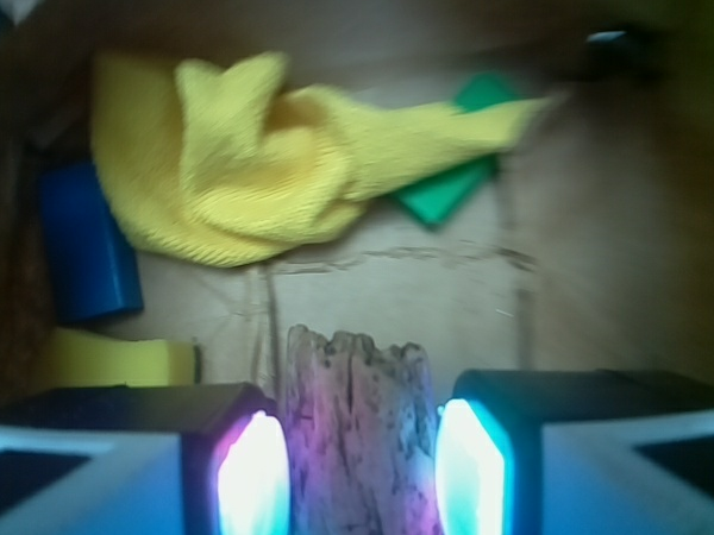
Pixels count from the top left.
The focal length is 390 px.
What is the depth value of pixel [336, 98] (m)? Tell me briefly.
Pixel [336, 98] is at a depth of 0.118 metres.
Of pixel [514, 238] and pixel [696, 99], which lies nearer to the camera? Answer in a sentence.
The nearer to the camera, of pixel [514, 238] and pixel [696, 99], is pixel [696, 99].
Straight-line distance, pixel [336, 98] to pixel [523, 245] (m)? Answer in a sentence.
Measured in 3D, the distance from pixel [336, 98] to pixel [523, 245] is 0.094 metres.
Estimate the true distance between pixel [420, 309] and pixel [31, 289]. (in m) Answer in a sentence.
Measured point to point, pixel [420, 309] and pixel [31, 289] are 0.159 metres apart.
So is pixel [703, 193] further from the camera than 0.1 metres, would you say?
Yes
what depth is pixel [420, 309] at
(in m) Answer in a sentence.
Relative to the camera, pixel [420, 309] sits at a depth of 0.162 metres.
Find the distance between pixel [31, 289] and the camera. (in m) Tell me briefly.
The camera depth at pixel [31, 289] is 0.147 metres.
